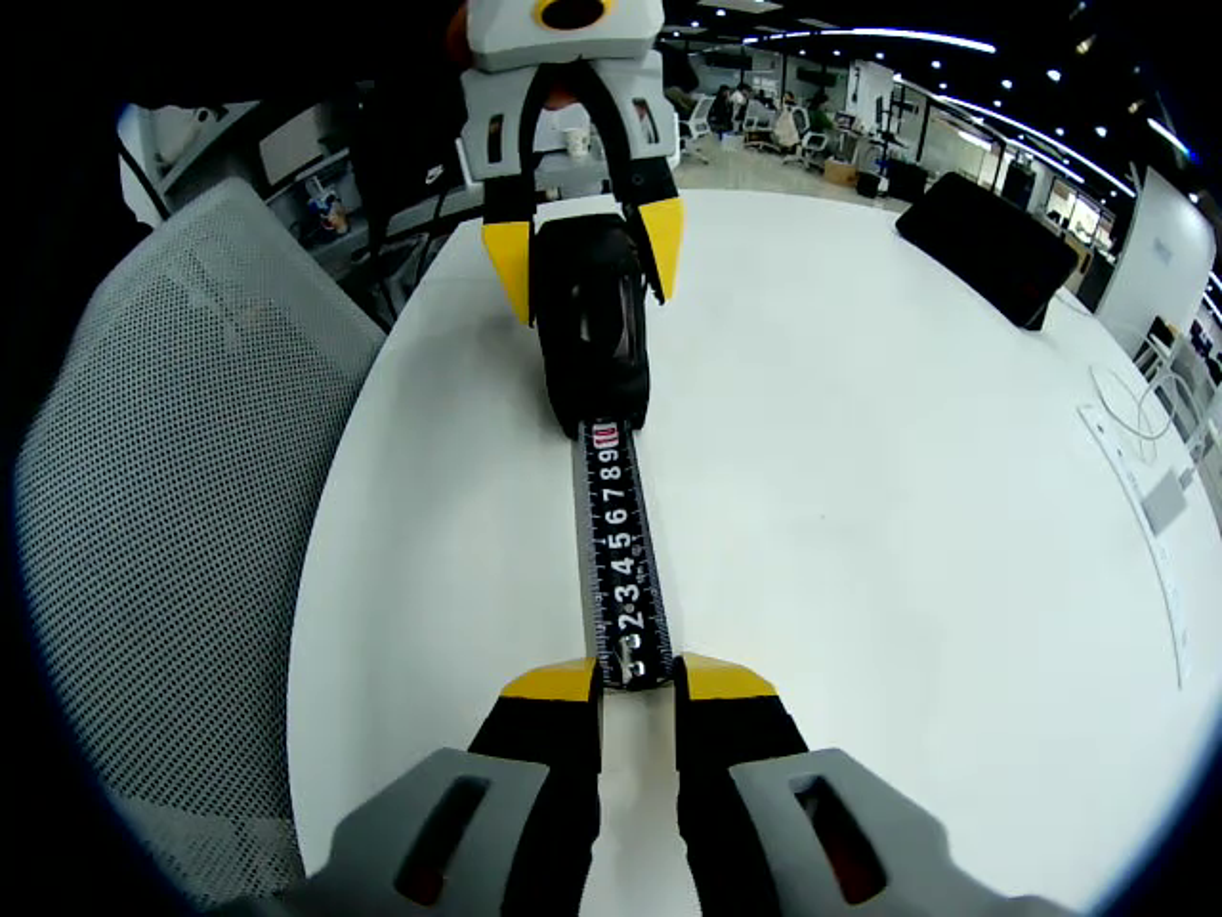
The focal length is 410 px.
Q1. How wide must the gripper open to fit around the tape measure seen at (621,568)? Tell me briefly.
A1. For the tape measure seen at (621,568), the width is 23 millimetres.

